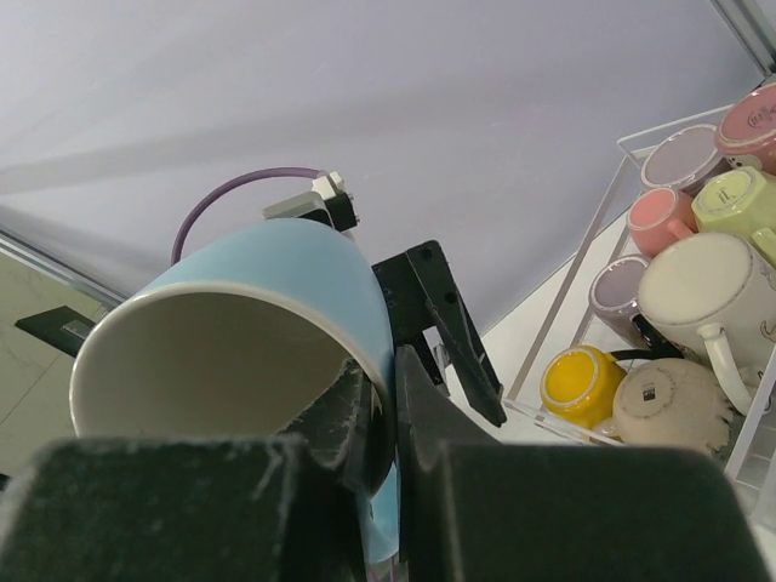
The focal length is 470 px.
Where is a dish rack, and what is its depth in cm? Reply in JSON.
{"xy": [749, 467], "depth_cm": 39.7}
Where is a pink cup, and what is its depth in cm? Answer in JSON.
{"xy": [661, 218], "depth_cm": 49.3}
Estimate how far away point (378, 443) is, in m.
0.116
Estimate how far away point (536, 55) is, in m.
0.710
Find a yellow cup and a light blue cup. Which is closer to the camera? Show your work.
Yellow cup: pixel (580, 381), depth: about 48.6 cm
Light blue cup: pixel (224, 348), depth: about 17.2 cm
Compare the depths: 17.2 < 48.6
Closer: light blue cup
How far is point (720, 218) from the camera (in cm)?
42.6
